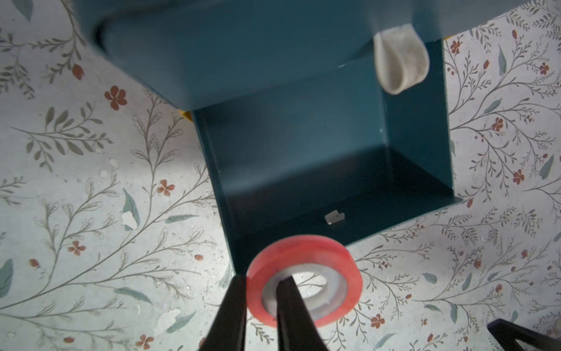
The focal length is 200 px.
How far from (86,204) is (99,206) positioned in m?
0.01

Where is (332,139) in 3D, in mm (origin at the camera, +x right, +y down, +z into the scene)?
(63, -31, 190)

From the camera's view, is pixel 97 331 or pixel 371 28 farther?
pixel 97 331

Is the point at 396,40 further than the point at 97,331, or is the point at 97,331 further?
the point at 97,331

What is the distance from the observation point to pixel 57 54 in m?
0.15

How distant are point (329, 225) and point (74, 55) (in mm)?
240

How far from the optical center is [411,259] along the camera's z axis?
22.8cm

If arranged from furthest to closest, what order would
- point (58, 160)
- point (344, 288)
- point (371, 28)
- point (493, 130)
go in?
point (493, 130) → point (58, 160) → point (344, 288) → point (371, 28)

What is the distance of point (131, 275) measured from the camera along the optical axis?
17.6 centimetres

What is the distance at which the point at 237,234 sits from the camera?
0.19 meters

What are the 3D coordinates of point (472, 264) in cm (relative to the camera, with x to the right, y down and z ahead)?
(25.8, 10.6, 24.5)

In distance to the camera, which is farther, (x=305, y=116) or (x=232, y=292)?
(x=305, y=116)

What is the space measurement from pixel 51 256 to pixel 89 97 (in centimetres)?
12.8

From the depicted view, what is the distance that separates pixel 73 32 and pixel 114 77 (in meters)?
0.04

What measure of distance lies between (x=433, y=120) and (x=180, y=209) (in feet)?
0.74

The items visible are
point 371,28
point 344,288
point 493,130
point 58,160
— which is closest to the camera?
point 371,28

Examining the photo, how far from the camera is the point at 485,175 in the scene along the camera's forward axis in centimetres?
23.1

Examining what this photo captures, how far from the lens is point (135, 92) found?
0.531ft

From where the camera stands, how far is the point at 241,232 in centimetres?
18.7

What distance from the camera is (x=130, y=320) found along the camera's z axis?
180 millimetres

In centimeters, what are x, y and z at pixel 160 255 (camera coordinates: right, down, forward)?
(-9.6, 7.0, 17.8)

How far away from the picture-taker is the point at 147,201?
0.17 m

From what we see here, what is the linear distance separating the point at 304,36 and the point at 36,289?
0.870 ft
